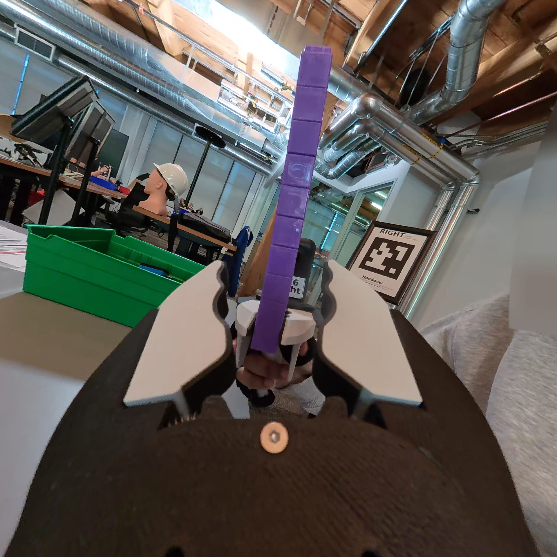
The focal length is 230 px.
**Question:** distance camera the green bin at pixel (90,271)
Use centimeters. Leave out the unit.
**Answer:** 34.8

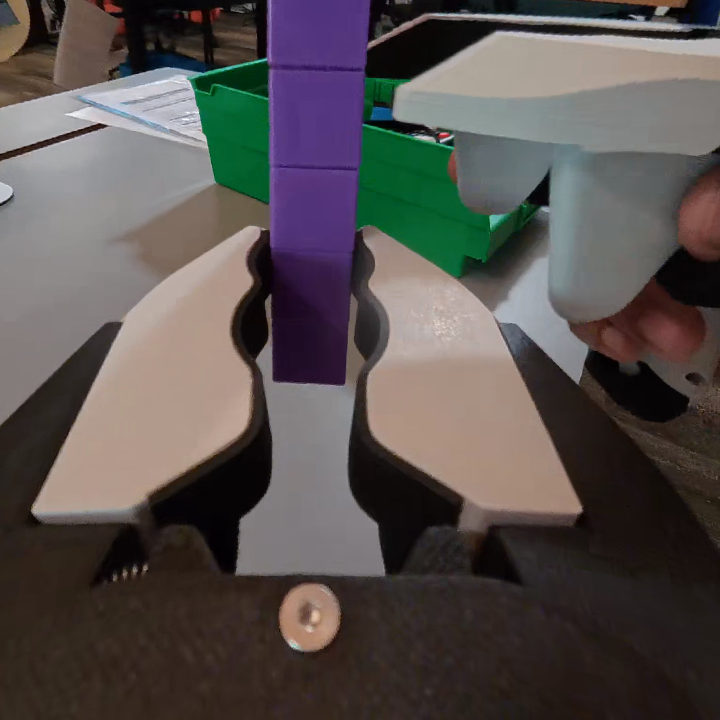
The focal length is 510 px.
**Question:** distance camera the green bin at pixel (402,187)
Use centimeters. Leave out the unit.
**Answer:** 35.0

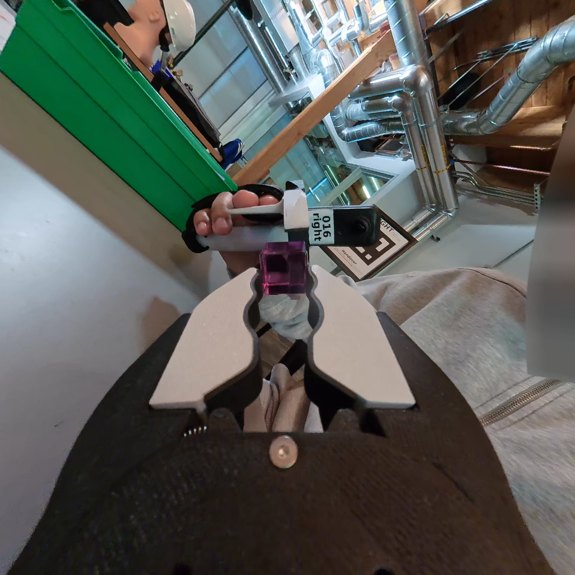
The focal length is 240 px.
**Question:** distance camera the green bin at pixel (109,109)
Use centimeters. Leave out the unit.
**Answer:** 28.2

